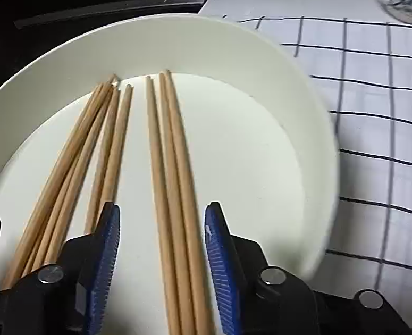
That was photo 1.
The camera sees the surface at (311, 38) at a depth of 11.7 inches.
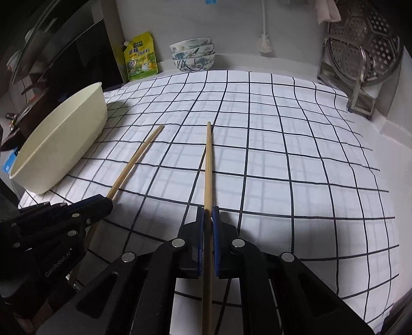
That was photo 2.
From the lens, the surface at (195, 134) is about 7.9 inches away.
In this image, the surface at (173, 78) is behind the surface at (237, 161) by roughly 6.3 inches.
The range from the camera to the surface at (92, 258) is 4.3 inches.
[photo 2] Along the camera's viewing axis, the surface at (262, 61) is 14.5 inches out.
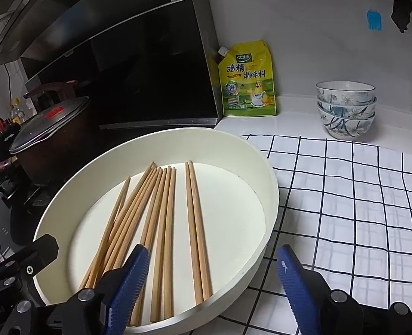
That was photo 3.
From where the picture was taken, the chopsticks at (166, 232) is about 9.9 inches away.
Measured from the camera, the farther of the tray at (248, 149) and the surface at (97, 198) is the surface at (97, 198).
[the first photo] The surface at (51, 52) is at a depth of 10.3 inches.
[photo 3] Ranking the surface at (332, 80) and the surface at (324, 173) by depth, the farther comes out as the surface at (332, 80).
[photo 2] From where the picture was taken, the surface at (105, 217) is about 5.5 inches away.
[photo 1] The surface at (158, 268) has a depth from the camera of 7.3 inches.
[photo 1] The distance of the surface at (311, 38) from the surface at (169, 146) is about 7.4 inches.
